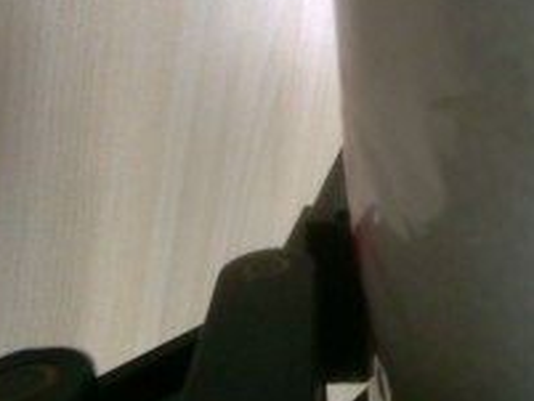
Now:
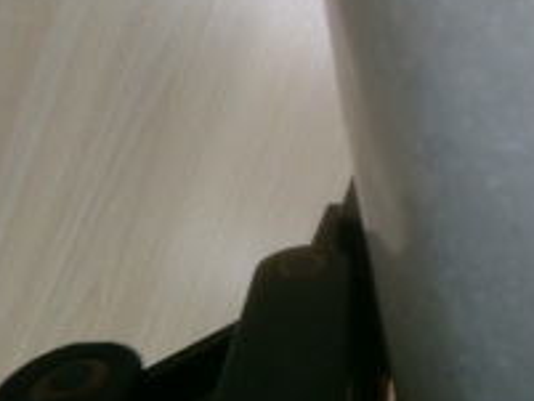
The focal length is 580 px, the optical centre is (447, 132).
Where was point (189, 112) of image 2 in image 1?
[299, 113]
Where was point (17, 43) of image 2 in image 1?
[154, 70]
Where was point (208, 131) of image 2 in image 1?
[317, 129]
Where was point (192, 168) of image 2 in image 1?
[309, 165]
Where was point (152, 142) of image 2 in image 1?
[273, 144]
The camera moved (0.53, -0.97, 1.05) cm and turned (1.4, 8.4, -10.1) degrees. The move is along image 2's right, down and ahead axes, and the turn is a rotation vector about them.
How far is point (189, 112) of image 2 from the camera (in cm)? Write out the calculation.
Match in image 1: (299, 113)
Lens distortion: small
Without the rotation = (299, 113) rotated by (-1.4, -8.4, 10.1) degrees = (210, 92)
Shift in x = 210 − 189 = 21 px
Pixels from centre = 210 − 447 = -237 px
Depth = (focal length × move right − pixels from centre × move ahead) ÷ shift = (580 × 0.53 − (-237) × 1.05) ÷ 21 = (307.4 − (-248.85)) ÷ 21 = 556.25 ÷ 21 = 26.5 cm
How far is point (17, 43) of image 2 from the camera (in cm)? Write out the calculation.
Match in image 1: (154, 70)
Lens distortion: too large to triangulate
Estimated depth ≈ 17.2 cm
